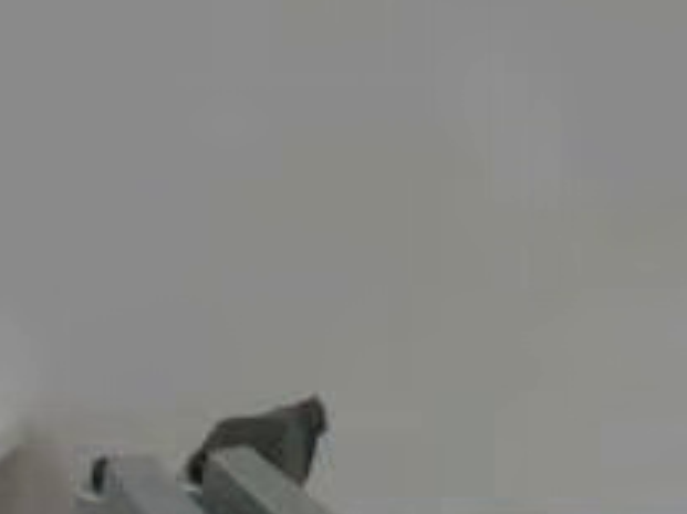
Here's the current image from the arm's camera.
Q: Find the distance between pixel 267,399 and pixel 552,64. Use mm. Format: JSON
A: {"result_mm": 277}
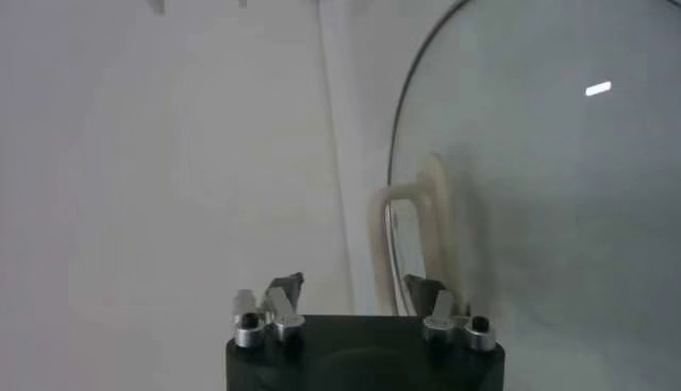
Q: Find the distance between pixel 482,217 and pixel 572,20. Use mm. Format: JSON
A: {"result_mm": 114}
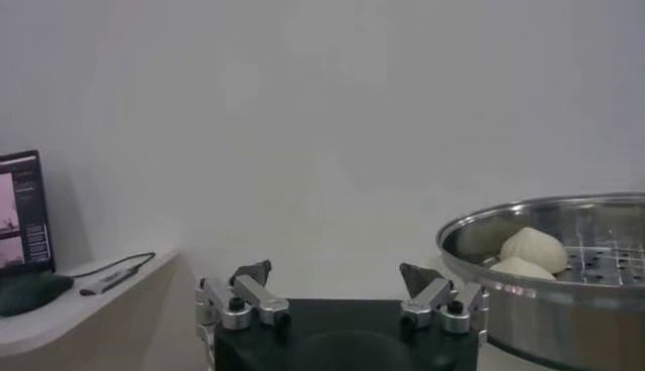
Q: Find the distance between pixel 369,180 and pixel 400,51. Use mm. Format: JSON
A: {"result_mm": 258}
